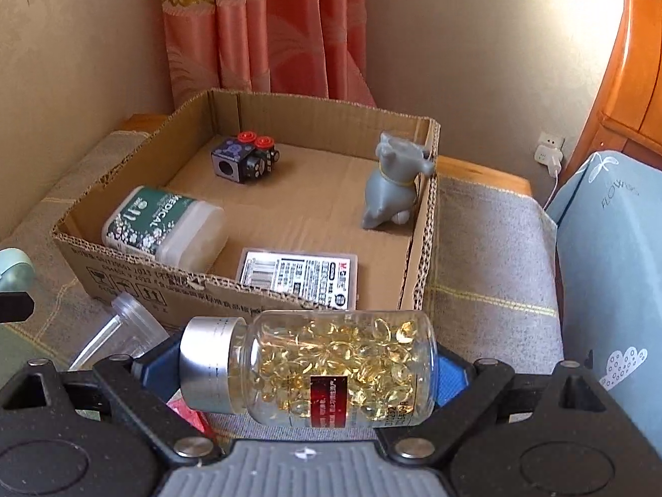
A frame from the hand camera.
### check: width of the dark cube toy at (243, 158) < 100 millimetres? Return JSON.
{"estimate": true}

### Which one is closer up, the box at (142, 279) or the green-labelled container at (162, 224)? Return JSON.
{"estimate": "box"}

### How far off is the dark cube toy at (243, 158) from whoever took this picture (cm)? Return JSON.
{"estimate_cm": 34.2}

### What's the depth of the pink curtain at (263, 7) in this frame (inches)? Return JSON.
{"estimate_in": 18.8}

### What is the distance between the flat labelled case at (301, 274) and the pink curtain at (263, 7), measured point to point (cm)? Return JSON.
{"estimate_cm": 44.2}

